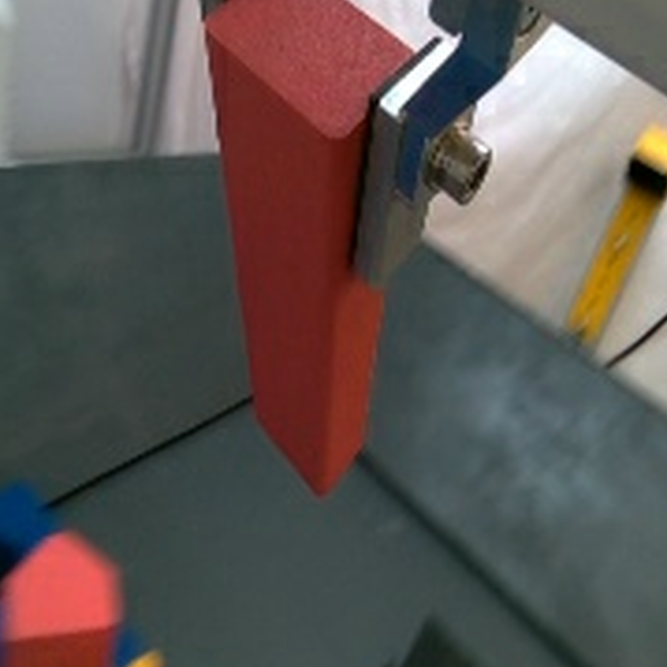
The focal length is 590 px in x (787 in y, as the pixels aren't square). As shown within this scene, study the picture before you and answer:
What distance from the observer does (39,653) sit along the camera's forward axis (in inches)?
10.89

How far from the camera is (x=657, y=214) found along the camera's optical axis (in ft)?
2.072

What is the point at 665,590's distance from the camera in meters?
0.552

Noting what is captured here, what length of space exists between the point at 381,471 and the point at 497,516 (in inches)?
4.61

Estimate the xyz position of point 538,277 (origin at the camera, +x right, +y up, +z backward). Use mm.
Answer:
(247, 52, -732)

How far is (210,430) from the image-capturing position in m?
0.583

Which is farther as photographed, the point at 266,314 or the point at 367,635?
the point at 367,635

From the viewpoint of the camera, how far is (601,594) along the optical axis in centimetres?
55.8

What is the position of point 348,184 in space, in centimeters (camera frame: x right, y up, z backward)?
(0.3, 2.3, -12.2)

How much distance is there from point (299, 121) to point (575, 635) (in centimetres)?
54.1

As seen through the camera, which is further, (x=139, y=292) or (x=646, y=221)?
(x=646, y=221)

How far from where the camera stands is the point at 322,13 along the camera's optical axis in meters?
0.125

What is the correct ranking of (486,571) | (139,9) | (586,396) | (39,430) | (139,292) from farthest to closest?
(139,9) → (586,396) → (486,571) → (139,292) → (39,430)

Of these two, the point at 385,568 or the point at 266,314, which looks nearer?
the point at 266,314

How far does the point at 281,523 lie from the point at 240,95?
1.453 feet

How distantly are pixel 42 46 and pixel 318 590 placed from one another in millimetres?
817

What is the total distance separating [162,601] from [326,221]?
371 mm

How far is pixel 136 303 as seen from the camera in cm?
52.5

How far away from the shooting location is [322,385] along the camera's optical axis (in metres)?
0.174

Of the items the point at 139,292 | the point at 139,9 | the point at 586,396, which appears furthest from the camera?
the point at 139,9

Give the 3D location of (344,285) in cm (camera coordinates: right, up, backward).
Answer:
(0.3, 0.9, -14.7)

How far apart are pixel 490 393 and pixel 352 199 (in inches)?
21.16

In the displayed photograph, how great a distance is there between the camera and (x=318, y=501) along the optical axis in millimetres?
574
